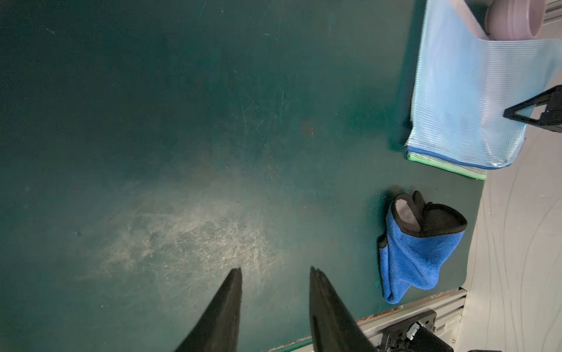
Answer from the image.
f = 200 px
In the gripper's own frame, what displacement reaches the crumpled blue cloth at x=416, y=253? Right: 201 millimetres, down: 140 millimetres, forward: 144 millimetres
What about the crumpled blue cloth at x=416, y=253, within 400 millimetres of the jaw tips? Yes
